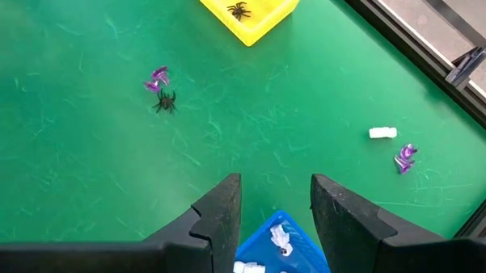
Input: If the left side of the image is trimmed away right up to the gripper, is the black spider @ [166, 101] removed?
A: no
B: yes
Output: B
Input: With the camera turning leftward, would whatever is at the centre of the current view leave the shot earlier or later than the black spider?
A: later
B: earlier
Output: B
